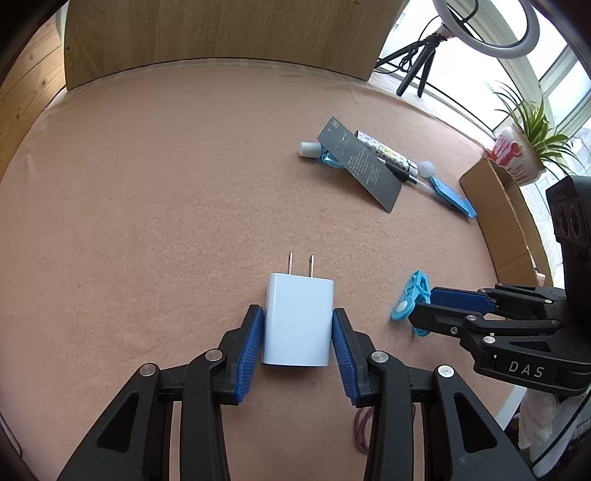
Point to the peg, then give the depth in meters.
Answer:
[410,296], 0.148 meters

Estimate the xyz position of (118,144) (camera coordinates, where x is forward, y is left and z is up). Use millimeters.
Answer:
(139, 159, 97)

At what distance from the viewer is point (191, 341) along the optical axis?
0.110m

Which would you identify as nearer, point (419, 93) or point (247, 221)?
point (247, 221)

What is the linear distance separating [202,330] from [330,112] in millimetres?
257

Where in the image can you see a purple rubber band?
(360, 433)

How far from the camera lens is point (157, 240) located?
0.124m

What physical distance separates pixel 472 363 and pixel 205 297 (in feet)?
0.819

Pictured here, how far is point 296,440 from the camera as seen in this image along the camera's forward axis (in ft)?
0.334

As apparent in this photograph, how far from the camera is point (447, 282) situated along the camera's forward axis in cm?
18.3

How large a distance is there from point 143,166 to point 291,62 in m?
0.305

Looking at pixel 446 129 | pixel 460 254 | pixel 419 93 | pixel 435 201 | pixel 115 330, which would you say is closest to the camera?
pixel 115 330

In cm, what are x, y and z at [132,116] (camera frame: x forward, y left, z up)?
(15.4, 16.6, 13.8)

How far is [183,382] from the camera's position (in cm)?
6.4

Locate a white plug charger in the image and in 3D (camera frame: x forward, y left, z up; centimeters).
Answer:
(299, 296), at (11.4, -0.1, -2.2)

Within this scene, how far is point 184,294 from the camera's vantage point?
11.8cm

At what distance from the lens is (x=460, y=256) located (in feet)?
0.674

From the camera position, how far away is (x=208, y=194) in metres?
0.146

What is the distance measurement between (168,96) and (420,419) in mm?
391

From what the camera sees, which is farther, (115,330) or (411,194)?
(411,194)
